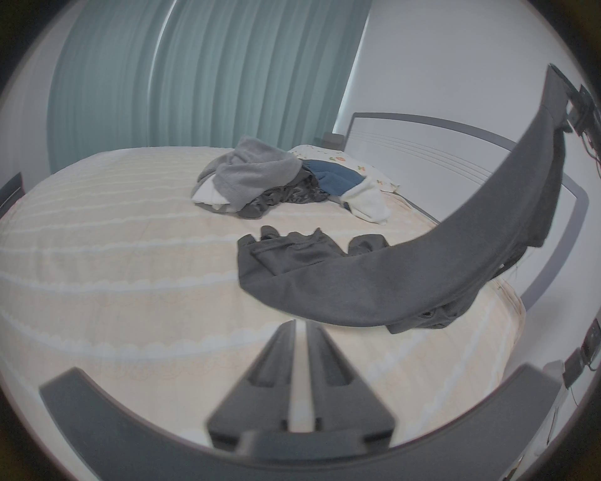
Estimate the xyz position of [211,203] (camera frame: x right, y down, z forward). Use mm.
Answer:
(-160, -67, 270)

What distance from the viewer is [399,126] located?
0.693 metres

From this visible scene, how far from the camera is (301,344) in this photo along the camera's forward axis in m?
0.129

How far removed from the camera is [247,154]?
303 mm

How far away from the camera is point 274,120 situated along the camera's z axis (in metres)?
1.209

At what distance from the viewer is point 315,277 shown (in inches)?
6.17

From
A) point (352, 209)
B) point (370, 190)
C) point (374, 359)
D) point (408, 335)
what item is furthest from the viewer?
point (352, 209)

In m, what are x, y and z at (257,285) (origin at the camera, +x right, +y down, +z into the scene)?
(-0.044, 0.046, 0.163)

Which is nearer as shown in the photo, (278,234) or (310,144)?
(278,234)

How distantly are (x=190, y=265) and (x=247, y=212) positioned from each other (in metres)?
0.145

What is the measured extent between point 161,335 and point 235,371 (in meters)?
0.076

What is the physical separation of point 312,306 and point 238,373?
0.287ft

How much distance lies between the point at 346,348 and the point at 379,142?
108.5 centimetres

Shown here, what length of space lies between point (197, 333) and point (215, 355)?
2.8 cm

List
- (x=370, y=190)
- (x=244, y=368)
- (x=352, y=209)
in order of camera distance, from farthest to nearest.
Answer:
1. (x=352, y=209)
2. (x=370, y=190)
3. (x=244, y=368)

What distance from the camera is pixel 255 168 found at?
282 millimetres

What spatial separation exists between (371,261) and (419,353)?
0.138 metres

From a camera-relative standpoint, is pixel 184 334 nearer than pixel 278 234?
Yes

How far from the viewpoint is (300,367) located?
11.2 centimetres

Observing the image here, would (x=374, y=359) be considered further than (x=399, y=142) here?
No

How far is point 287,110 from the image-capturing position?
47.28 inches

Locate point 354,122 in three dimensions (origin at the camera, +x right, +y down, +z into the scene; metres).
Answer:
(0.420, -0.907, 1.043)

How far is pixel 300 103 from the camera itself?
3.883 ft
